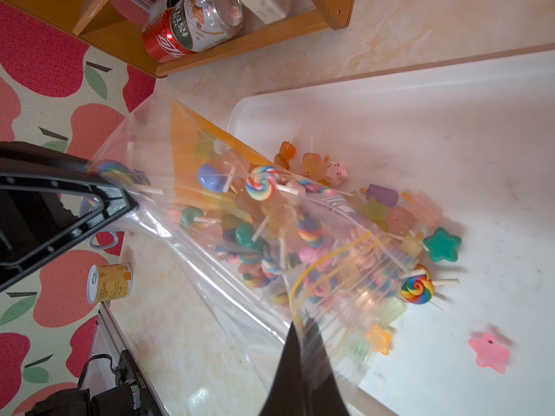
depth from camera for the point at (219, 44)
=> 37.8 cm
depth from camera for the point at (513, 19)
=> 15.1 cm
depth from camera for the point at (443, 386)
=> 16.1 cm
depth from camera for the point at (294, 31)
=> 27.3 cm
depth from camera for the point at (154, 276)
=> 49.9 cm
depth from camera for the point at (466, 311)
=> 15.5 cm
